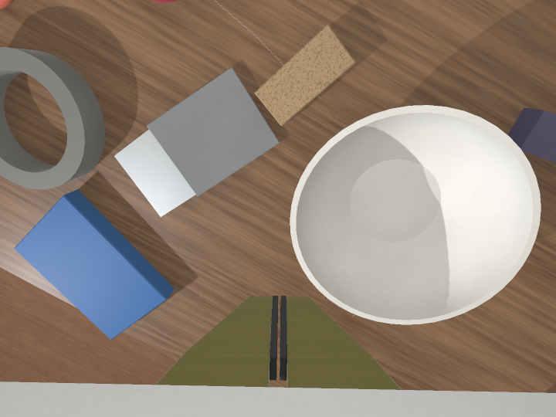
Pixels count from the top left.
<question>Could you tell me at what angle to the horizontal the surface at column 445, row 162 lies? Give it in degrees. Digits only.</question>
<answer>38</answer>
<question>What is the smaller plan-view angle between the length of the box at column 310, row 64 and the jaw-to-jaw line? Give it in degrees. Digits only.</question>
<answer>41</answer>
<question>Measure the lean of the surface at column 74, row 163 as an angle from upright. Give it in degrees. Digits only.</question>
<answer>89</answer>
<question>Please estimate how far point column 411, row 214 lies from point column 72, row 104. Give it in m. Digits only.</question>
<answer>0.259</answer>
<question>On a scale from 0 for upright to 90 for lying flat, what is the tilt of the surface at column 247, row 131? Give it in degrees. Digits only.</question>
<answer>76</answer>
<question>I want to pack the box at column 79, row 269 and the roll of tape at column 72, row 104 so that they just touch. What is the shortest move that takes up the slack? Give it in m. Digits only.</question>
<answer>0.008</answer>
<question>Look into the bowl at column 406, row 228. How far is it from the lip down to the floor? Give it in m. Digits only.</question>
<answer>0.047</answer>
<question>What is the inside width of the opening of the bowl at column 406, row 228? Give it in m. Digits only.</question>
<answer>0.135</answer>
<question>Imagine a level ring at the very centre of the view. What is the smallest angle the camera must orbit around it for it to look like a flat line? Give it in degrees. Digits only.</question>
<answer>67</answer>
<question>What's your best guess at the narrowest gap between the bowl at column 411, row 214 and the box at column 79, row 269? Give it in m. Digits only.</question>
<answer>0.142</answer>
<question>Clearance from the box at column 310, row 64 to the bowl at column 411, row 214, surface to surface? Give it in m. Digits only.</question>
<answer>0.036</answer>
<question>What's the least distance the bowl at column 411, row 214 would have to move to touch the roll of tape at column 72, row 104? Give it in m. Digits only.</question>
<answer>0.164</answer>
